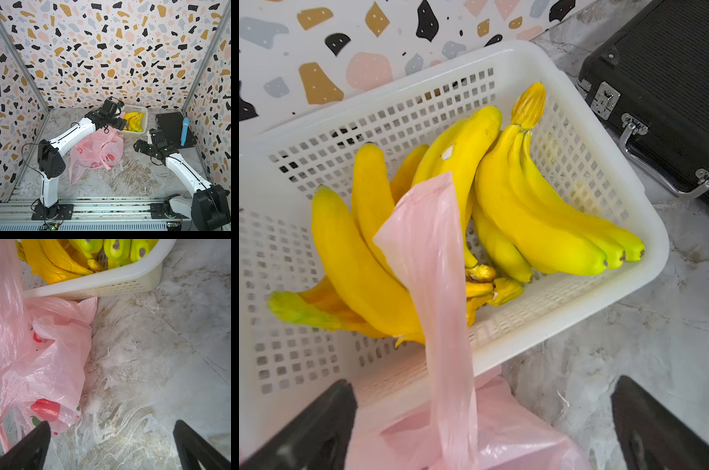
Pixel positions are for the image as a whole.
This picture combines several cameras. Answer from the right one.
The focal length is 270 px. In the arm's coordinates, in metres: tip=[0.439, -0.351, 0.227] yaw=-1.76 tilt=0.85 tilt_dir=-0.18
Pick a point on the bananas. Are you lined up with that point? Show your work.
Bananas: at (537, 221)
Spot straight below the gripper: (486, 373)
Gap right in the image ≈ 0.041 m
Gap up in the image ≈ 0.103 m
Image right, in the arm's axes = (cos(yaw), sin(yaw)) = (cos(-1.76), sin(-1.76)) = (-0.188, -0.982)
Image up, in the arm's axes = (-sin(yaw), cos(yaw)) = (0.982, -0.188)
Move = gap right × image right + gap up × image up = 0.041 × (-0.188, -0.982) + 0.103 × (0.982, -0.188) = (0.093, -0.060) m
New position = tip + move = (0.439, -0.351) + (0.093, -0.060) = (0.532, -0.411) m
Length of the move = √(0.093² + (-0.060)²) = 0.111 m
Lined up (within 0.02 m)? 0.111 ≥ 0.02, so no
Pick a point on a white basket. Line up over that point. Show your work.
White basket: at (561, 305)
Spot straight below the gripper: (486, 373)
Gap right in the image ≈ 0.060 m
Gap up in the image ≈ 0.044 m
Image right, in the arm's axes = (cos(yaw), sin(yaw)) = (cos(-1.76), sin(-1.76)) = (-0.188, -0.982)
Image up, in the arm's axes = (-sin(yaw), cos(yaw)) = (0.982, -0.188)
Move = gap right × image right + gap up × image up = 0.060 × (-0.188, -0.982) + 0.044 × (0.982, -0.188) = (0.032, -0.067) m
New position = tip + move = (0.439, -0.351) + (0.032, -0.067) = (0.471, -0.418) m
Length of the move = √(0.032² + (-0.067)²) = 0.074 m
Lined up already (within 0.02 m)? 0.074 ≥ 0.02, so no
